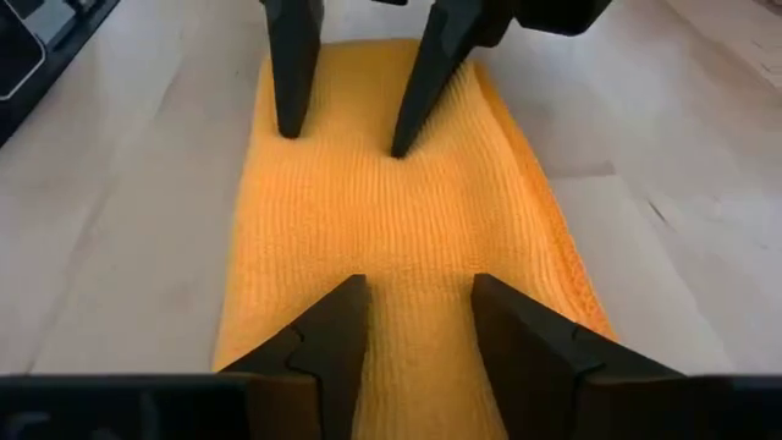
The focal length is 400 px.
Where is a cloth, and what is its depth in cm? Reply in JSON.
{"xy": [441, 215], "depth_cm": 12.3}
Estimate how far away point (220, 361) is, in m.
0.098
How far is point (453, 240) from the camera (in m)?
0.118
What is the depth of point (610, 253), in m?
0.119
